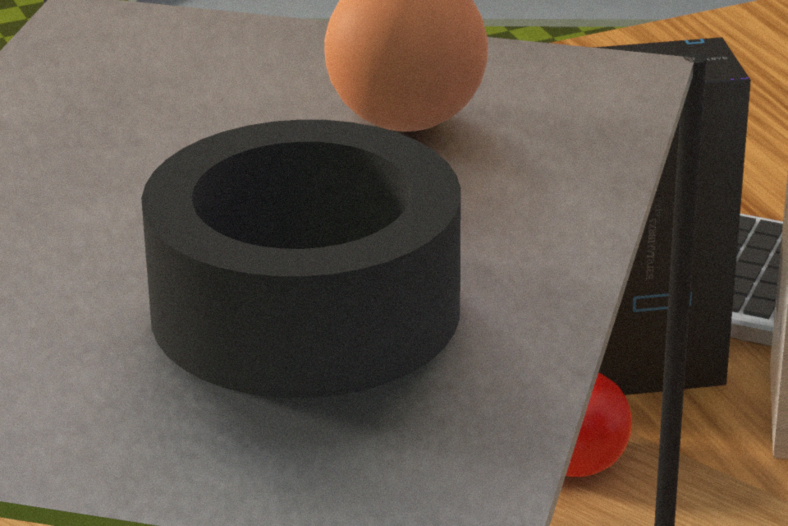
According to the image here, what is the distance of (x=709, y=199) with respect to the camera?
124.5 cm

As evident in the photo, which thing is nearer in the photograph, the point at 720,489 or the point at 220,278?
the point at 220,278

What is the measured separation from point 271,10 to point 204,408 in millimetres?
1813

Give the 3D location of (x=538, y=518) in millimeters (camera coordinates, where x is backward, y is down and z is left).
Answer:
(-694, 79, -45)

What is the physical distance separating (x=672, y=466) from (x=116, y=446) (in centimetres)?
41.9

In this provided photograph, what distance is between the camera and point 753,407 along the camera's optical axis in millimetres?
1296

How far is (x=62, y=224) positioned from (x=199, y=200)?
8.8 cm

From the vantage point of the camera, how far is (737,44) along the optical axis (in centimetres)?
171.1

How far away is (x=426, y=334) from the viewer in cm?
76.2

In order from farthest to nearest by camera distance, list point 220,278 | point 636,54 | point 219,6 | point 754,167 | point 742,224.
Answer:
point 219,6
point 754,167
point 742,224
point 636,54
point 220,278

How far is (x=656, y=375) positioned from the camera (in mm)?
1302

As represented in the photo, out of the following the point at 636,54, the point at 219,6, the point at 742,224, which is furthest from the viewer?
the point at 219,6

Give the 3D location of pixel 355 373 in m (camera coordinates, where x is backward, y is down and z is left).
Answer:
(-0.750, 0.037, 0.013)

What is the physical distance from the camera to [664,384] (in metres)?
1.058

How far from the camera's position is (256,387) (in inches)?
29.58

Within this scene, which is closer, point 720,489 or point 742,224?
point 720,489

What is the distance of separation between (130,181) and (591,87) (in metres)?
0.204

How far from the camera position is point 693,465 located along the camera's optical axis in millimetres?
1247

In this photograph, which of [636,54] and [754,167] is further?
[754,167]

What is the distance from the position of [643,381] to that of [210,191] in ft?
1.832

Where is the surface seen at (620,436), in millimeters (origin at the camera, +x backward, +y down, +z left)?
(-1215, 95, -123)

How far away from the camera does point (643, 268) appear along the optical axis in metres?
1.262

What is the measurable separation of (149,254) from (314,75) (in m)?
0.218
